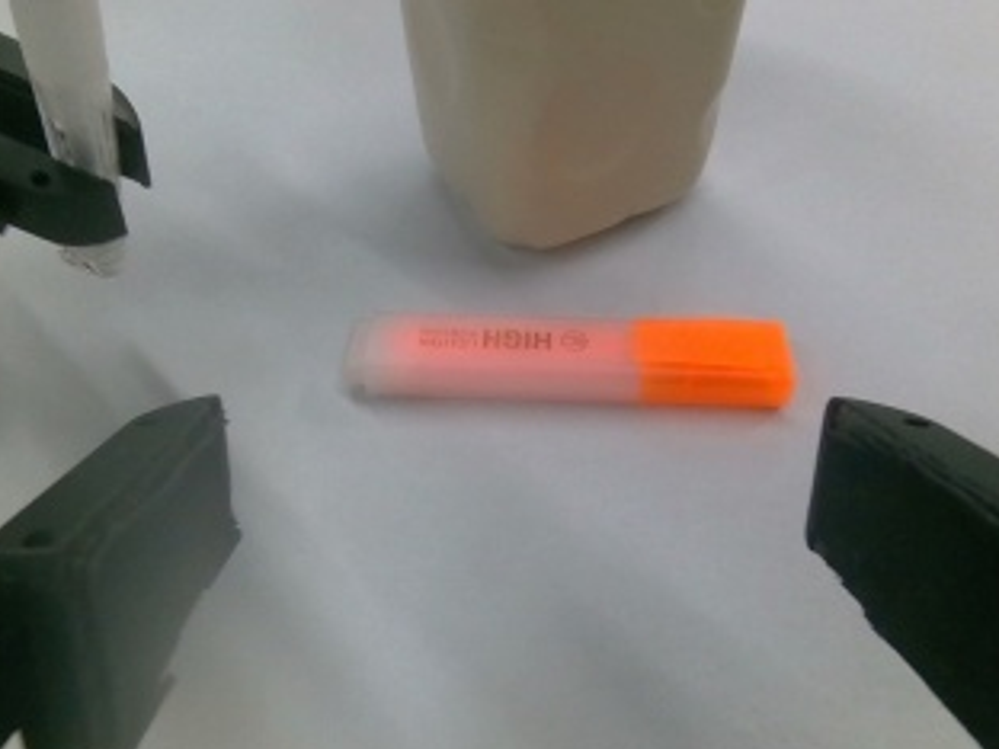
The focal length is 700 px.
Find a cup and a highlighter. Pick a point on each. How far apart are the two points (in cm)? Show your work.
Cup: at (571, 110), depth ≈ 18.3 cm
Highlighter: at (571, 363), depth ≈ 18.6 cm
Gap in the image plane ≈ 6.7 cm
Depth gap = 18.6 - 18.3 = 0.3 cm
Total distance = √(gap in the image plane² + depth gap²) = √(6.7² + 0.3²) = 6.7 cm
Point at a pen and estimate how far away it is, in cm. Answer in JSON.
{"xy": [68, 97], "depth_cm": 13.4}
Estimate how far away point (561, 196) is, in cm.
20.7
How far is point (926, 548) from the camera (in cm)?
7.6
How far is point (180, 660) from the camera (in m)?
0.161
